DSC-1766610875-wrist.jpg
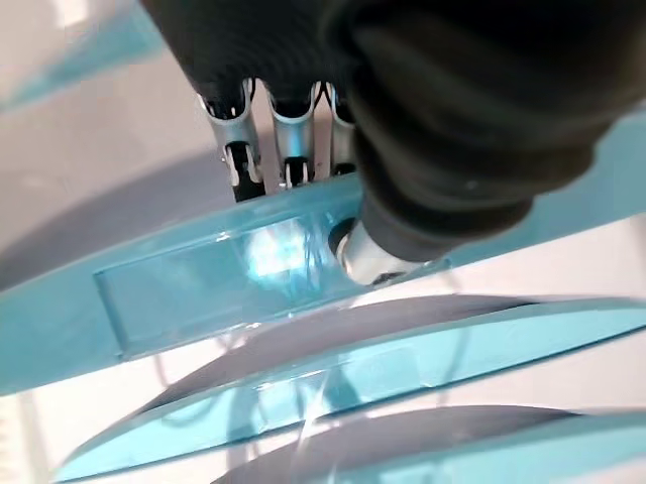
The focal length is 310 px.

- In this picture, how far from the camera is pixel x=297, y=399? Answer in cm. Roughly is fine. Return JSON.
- {"answer_cm": 15}
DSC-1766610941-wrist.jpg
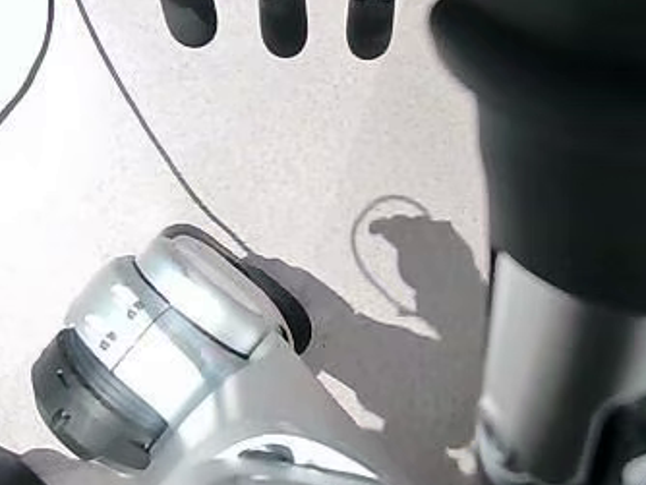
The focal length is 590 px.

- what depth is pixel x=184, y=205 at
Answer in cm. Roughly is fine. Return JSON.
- {"answer_cm": 62}
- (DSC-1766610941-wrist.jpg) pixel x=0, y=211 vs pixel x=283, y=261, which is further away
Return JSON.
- {"answer": "pixel x=283, y=261"}
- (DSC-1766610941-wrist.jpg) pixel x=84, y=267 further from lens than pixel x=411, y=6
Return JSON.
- {"answer": false}
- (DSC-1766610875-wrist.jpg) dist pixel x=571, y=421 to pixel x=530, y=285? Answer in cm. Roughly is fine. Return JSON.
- {"answer_cm": 7}
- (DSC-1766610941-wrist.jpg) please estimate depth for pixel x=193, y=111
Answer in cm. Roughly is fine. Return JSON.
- {"answer_cm": 63}
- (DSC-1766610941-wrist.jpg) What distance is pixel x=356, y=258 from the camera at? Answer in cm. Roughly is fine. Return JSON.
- {"answer_cm": 70}
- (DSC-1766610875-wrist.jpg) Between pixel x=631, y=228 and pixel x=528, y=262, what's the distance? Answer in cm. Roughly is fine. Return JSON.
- {"answer_cm": 6}
